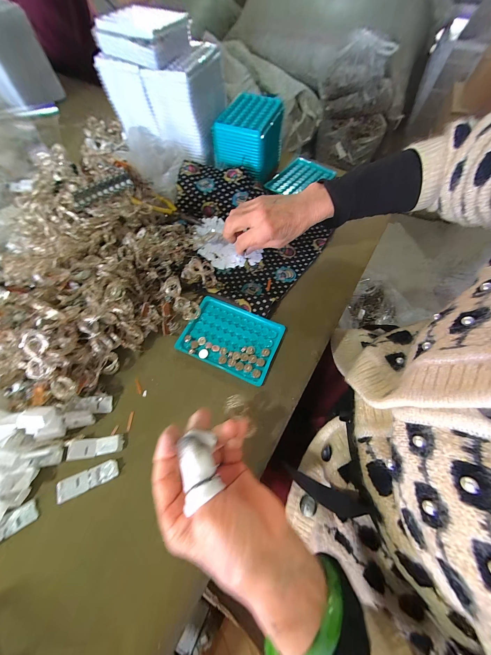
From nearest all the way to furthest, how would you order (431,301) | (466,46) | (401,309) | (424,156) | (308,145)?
(424,156)
(401,309)
(431,301)
(308,145)
(466,46)

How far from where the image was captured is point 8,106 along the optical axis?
0.595 meters

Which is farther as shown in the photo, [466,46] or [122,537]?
[466,46]

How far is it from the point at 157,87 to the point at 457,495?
612mm

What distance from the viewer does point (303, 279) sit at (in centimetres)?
37.8

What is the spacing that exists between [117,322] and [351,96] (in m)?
1.607

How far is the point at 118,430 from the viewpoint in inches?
11.07

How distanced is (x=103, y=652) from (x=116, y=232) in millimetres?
469

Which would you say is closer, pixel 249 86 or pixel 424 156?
pixel 424 156

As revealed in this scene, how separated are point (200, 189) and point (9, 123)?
2.127 feet

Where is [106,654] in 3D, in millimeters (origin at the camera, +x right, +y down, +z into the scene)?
(-122, 289, 202)

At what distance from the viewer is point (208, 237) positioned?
15.66 inches

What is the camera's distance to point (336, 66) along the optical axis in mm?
1108

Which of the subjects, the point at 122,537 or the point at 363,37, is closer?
the point at 122,537

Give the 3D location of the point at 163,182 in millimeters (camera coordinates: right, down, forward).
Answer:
(-154, -272, 431)

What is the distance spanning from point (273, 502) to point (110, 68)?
65.2 centimetres

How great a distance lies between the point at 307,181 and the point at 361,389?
43.3 centimetres

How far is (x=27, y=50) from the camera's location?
0.558 m

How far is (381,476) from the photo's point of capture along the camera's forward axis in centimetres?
21.1

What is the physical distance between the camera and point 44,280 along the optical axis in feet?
0.837

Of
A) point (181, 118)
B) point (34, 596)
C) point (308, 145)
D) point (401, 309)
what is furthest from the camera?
point (308, 145)

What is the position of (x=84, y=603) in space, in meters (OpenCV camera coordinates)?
(-0.153, 0.262, 0.218)

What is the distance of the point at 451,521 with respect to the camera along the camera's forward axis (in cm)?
14.3
